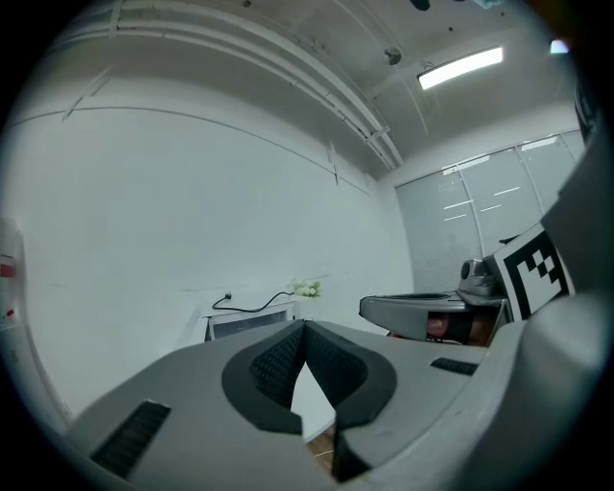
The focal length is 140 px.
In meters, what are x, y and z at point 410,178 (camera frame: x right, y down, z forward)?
(1.840, -1.207, 2.151)

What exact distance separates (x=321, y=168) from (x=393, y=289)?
2172 mm

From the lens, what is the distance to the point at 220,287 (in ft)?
2.228

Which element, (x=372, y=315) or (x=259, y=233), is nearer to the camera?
(x=372, y=315)

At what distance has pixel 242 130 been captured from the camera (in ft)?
3.023

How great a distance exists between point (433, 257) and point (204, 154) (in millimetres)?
3038

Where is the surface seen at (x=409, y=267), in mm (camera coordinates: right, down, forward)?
(1729, 365, 2164)

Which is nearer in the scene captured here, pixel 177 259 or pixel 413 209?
pixel 177 259

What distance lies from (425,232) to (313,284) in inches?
88.49

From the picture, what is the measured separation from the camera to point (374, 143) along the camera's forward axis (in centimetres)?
176.8

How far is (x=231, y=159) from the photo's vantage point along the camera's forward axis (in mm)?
838

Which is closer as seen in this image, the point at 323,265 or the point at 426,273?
the point at 323,265

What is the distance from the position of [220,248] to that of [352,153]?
2.483m

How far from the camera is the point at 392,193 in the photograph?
2.400 meters

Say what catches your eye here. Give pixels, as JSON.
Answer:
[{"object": "microwave", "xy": [252, 324]}]

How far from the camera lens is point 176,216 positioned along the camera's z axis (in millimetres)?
590

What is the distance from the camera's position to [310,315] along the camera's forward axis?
0.607 m

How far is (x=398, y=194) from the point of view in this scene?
233.7 cm
